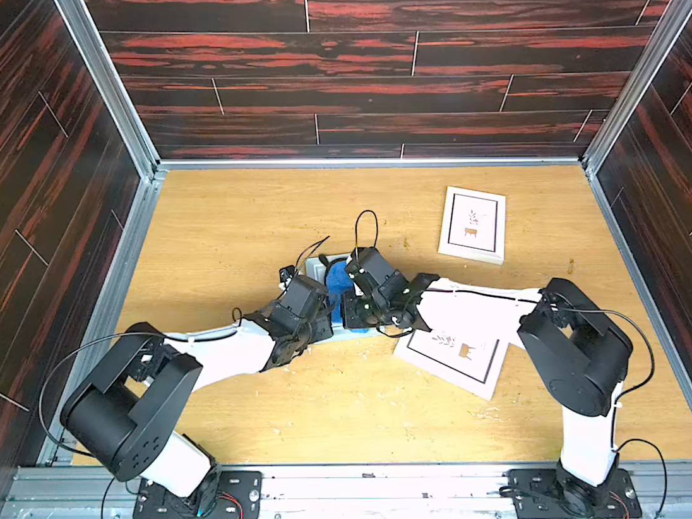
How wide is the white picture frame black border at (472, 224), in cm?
14.7
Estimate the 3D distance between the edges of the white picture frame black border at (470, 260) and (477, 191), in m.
0.18
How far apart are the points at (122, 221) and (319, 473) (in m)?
0.75
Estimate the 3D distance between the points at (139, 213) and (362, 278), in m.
0.72
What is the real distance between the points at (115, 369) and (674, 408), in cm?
93.7
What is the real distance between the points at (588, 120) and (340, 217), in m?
0.67
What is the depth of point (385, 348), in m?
0.92
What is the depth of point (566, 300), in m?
0.52
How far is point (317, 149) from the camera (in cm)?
123.7
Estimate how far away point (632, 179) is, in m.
1.09
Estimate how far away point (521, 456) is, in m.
0.80
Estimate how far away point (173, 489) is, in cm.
60.8
